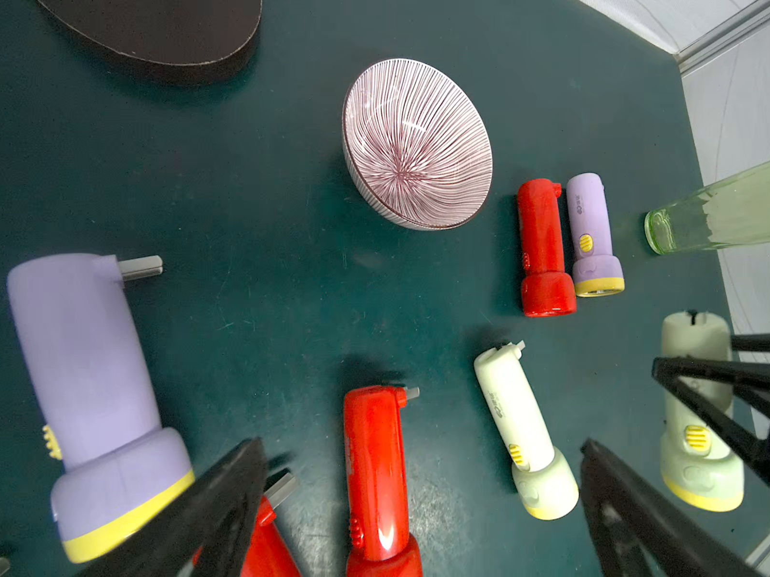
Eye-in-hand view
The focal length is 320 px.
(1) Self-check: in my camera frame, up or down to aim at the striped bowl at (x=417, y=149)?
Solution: Up
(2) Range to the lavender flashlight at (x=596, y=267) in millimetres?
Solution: About 316 mm
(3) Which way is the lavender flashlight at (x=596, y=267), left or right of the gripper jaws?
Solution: Right
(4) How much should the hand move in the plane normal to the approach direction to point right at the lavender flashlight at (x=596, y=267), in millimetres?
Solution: 170 mm right; 45 mm down
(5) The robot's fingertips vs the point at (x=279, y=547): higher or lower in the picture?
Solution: Higher
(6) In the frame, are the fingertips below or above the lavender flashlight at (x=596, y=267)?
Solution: Below
